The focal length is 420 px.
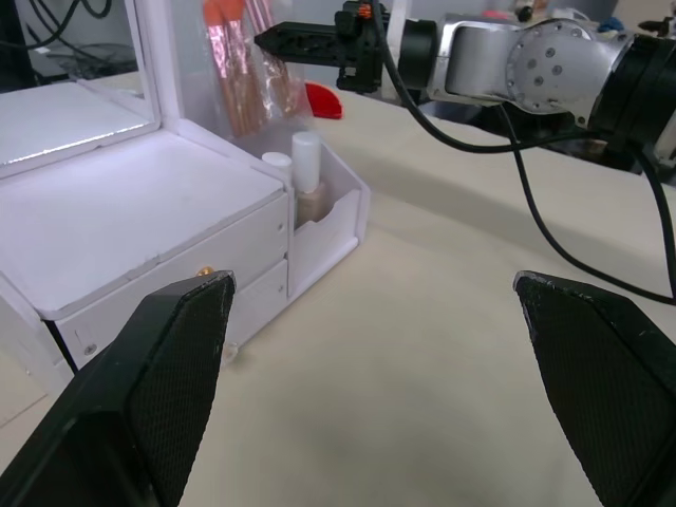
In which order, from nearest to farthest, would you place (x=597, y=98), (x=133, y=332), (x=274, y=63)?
1. (x=133, y=332)
2. (x=597, y=98)
3. (x=274, y=63)

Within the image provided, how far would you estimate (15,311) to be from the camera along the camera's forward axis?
17.8 centimetres

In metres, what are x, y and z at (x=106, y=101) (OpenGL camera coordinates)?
(-0.200, 0.128, -0.356)

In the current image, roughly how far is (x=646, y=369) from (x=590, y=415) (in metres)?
0.02

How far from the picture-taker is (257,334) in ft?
1.08

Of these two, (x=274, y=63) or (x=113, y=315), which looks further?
(x=274, y=63)

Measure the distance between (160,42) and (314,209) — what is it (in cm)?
16.7

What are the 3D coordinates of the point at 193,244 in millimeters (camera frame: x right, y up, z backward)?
(-80, 3, -232)

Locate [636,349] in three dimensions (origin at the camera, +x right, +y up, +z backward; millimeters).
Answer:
(47, -15, -64)

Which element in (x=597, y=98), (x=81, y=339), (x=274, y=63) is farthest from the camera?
(x=274, y=63)

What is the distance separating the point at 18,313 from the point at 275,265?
0.16m

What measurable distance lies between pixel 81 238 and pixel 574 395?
236mm

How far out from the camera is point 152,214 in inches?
9.62

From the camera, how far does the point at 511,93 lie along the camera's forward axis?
28.6 cm

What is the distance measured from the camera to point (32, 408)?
0.868 ft

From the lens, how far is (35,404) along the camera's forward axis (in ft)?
0.87

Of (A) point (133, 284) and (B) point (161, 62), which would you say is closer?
(A) point (133, 284)

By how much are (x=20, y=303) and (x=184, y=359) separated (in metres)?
0.16

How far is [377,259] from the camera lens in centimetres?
41.7

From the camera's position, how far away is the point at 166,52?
290 mm

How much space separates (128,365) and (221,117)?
33.7 cm

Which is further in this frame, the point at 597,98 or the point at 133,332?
the point at 597,98

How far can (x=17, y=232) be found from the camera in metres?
0.22
